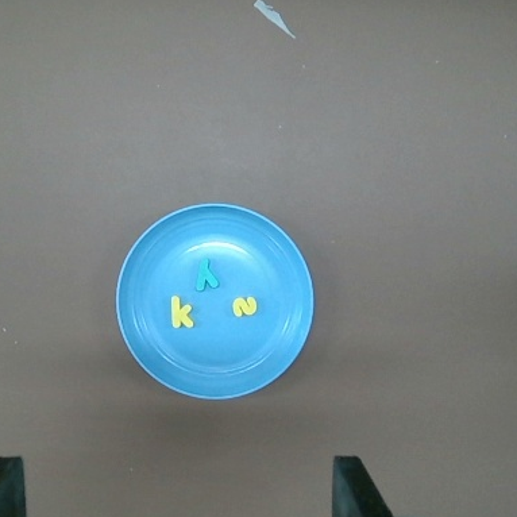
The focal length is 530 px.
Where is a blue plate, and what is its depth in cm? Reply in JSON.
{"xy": [213, 290], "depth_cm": 54.3}
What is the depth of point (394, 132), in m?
0.54
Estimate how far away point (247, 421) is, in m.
0.56
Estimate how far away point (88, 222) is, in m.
0.55
